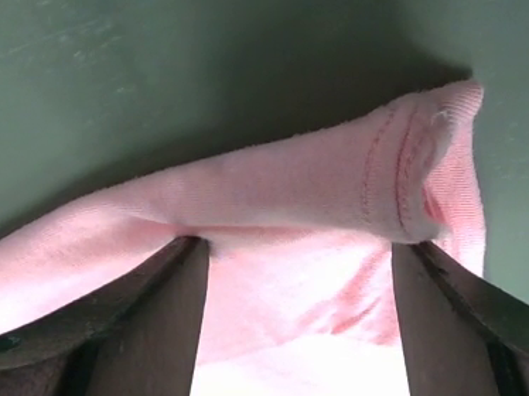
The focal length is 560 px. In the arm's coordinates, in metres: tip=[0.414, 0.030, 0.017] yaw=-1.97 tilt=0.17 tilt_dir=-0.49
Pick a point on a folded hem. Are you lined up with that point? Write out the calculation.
Folded hem: pixel (314, 184)
Going straight down, the gripper lands at: (300, 235)
Error right in the picture ~ 0.003 m
Error up in the picture ~ 0.028 m
Picture right, in the arm's axes = (cos(yaw), sin(yaw)) = (cos(-1.97), sin(-1.97)) = (-0.389, -0.921)
Picture up, in the arm's axes = (-sin(yaw), cos(yaw)) = (0.921, -0.389)
Move = error right * picture right + error up * picture up = 0.003 * (-0.389, -0.921) + 0.028 * (0.921, -0.389) = (0.025, -0.014) m
Target = tip + move = (0.414, 0.030) + (0.025, -0.014) = (0.439, 0.016) m
Distance to move = sqrt(0.025**2 + (-0.014)**2) = 0.029 m
Lined up (within 0.02 m)? 0.029 >= 0.02, so no
